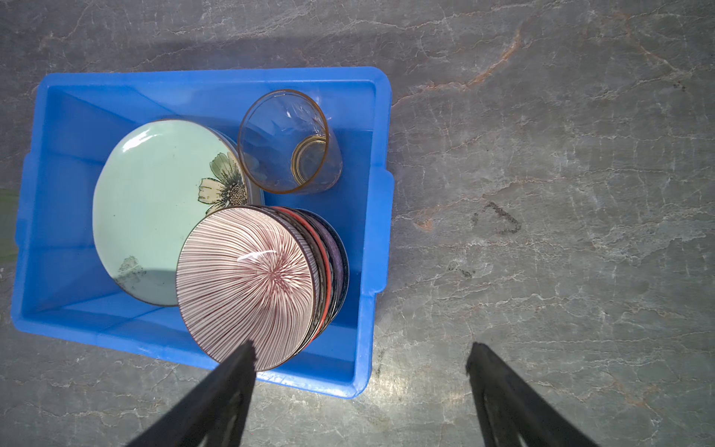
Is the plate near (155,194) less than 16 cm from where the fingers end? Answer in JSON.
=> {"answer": false}
